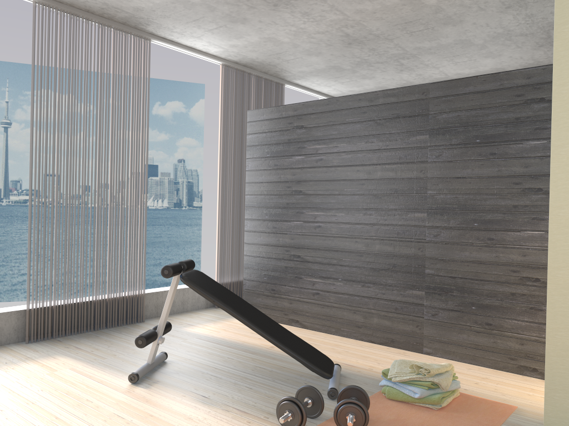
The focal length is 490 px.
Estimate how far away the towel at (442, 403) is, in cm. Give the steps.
Endpoints: (383, 392), (459, 395)
Actual size ≈ 46.5 cm
Apparent size = sqrt((459 - 383)^2 + (395 - 392)^2) = 76 px
Depth = focal length * actual size / apparent size = 490 * 46.5 / 76 = 299.8 cm
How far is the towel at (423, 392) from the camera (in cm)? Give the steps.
Endpoints: (378, 385), (459, 386)
Actual size ≈ 49.3 cm
Apparent size = sqrt((459 - 378)^2 + (386 - 385)^2) = 81 px
Depth = focal length * actual size / apparent size = 490 * 49.3 / 81 = 298.2 cm
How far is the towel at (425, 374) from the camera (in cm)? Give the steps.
Endpoints: (390, 367), (452, 377)
Actual size ≈ 38.7 cm
Apparent size = sqrt((452 - 390)^2 + (377 - 367)^2) = 63 px
Depth = focal length * actual size / apparent size = 490 * 38.7 / 63 = 301.0 cm
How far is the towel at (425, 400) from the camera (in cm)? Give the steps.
Endpoints: (381, 390), (454, 394)
Actual size ≈ 44.2 cm
Apparent size = sqrt((454 - 381)^2 + (394 - 390)^2) = 73 px
Depth = focal length * actual size / apparent size = 490 * 44.2 / 73 = 296.7 cm
